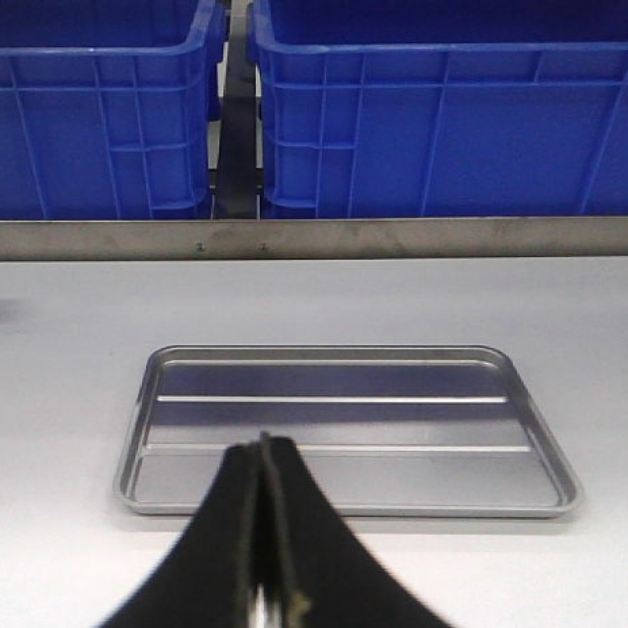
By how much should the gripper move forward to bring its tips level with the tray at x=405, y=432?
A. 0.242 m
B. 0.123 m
A

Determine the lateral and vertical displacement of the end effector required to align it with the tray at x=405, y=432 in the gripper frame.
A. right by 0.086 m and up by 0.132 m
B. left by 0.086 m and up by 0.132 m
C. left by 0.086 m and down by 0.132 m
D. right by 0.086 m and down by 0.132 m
D

